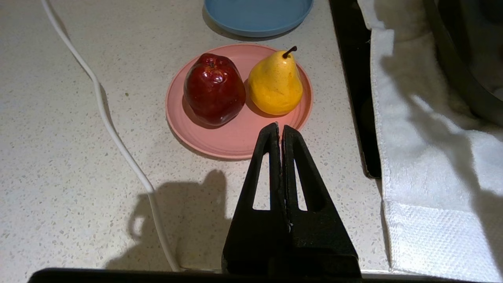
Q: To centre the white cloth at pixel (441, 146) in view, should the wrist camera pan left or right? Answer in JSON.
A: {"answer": "right"}
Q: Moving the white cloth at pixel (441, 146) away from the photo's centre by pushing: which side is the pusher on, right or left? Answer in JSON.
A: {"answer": "left"}
